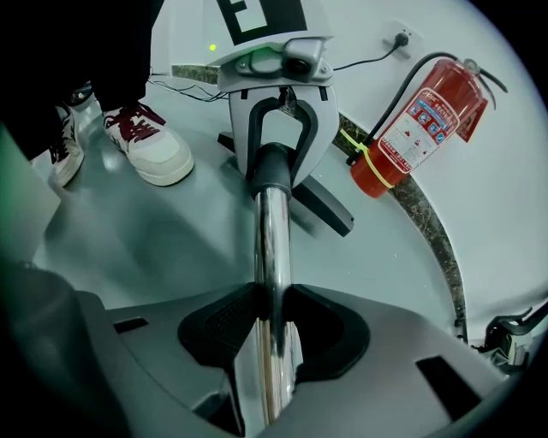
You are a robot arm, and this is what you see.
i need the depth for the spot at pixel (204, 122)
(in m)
0.284 m
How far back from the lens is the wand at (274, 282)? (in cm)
9.7 cm
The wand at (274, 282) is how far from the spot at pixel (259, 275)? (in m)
0.014 m
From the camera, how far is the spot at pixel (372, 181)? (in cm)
30.3 cm
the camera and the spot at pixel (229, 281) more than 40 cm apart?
no
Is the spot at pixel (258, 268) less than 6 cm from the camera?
no
